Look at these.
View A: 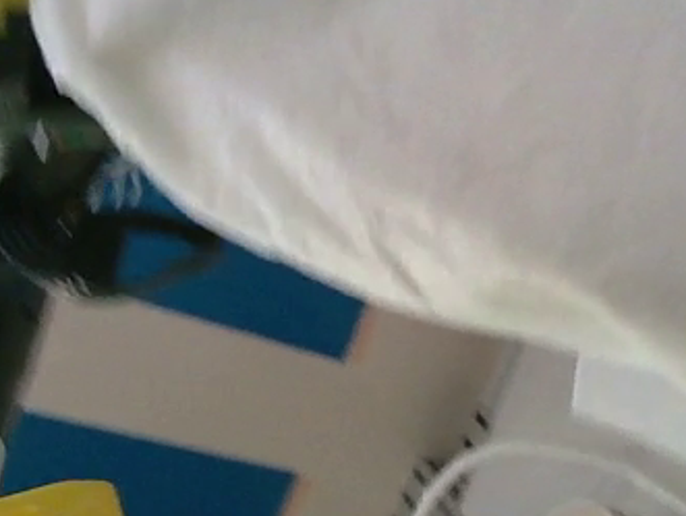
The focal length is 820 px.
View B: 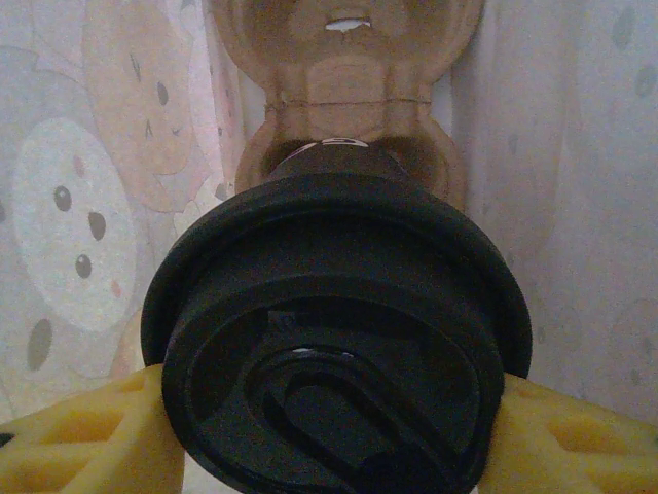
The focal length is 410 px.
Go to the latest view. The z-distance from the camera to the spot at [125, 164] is 21 cm.
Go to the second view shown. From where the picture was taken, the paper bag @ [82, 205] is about 21 cm away.
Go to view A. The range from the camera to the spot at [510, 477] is 73 cm.
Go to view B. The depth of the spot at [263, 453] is 9 cm.
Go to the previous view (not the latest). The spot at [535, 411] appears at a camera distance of 73 cm.
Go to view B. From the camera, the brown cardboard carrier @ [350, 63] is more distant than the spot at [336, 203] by 9 cm.
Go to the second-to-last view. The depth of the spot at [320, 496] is 85 cm.
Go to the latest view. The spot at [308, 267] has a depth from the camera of 7 cm.
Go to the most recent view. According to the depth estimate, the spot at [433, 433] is 8 cm from the camera.
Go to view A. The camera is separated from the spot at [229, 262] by 76 cm.
